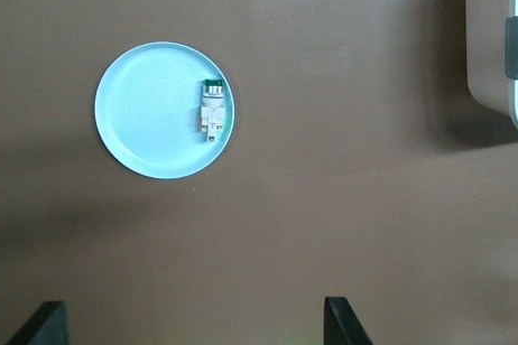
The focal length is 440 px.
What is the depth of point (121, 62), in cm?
56.5
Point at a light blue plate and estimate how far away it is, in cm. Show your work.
Pixel: (148, 98)
Opposite edges: (94, 110), (233, 110)
Size in pixels = 233 − 94 = 139 px
Actual size ≈ 18.5 cm
Depth = focal length × actual size / size in pixels = 440 × 18.5 / 139 = 58.6 cm
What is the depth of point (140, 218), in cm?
63.1
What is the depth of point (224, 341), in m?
0.691
